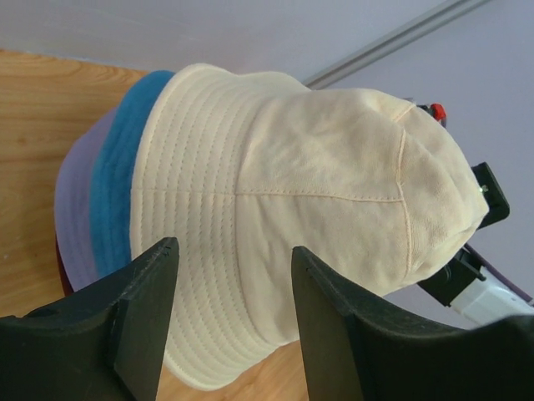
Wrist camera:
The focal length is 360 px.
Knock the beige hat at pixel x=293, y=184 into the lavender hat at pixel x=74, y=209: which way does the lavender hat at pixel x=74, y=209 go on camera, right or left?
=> left
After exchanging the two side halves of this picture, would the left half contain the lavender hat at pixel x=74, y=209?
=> no
